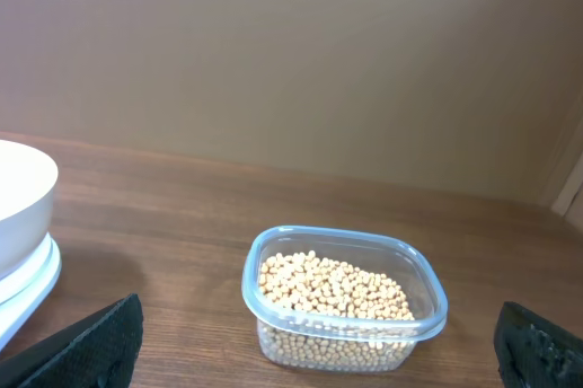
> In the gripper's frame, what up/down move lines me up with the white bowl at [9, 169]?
0.051 metres down.
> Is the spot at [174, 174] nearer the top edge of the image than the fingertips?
Yep.
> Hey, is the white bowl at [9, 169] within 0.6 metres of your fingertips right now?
Yep.
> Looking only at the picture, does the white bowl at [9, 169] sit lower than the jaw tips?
Nope.
